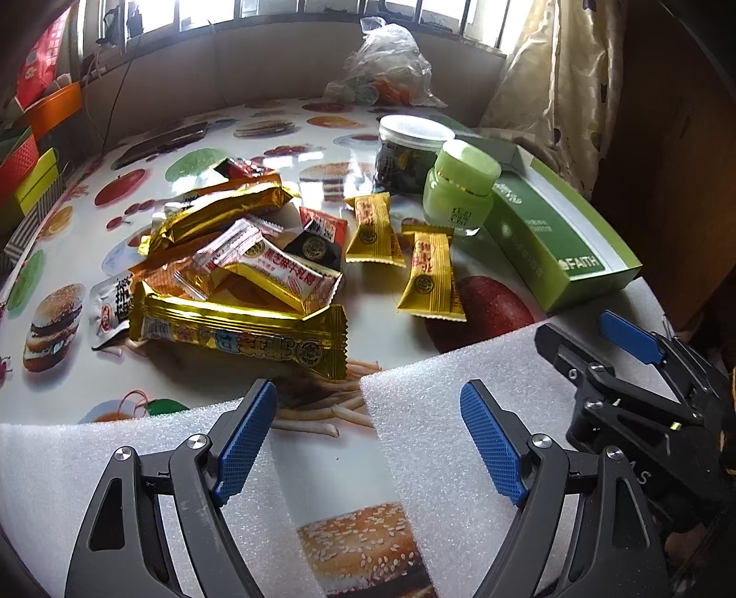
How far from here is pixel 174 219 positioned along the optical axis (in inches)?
6.37

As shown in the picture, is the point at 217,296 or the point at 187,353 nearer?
the point at 187,353

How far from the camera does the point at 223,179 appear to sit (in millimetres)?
240

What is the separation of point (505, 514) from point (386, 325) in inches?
4.75

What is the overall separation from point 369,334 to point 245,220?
0.369 ft

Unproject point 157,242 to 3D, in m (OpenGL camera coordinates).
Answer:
(-0.146, 0.047, -0.156)

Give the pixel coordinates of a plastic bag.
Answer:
(386,64)

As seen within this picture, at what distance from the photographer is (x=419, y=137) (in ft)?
0.646

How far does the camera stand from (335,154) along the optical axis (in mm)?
283

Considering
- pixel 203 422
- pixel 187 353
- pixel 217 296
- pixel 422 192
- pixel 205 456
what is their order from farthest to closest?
pixel 422 192
pixel 217 296
pixel 187 353
pixel 203 422
pixel 205 456

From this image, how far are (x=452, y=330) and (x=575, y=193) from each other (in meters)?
0.254

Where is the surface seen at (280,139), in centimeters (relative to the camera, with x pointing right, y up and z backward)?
(-11.0, 21.9, -30.6)

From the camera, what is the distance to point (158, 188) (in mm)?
228

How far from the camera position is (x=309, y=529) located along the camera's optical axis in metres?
0.091

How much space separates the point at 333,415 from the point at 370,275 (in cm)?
9.0

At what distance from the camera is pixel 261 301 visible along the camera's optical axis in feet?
0.517

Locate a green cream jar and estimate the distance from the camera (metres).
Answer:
[460, 188], 0.179 metres

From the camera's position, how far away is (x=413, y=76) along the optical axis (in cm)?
39.3

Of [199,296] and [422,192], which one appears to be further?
[422,192]
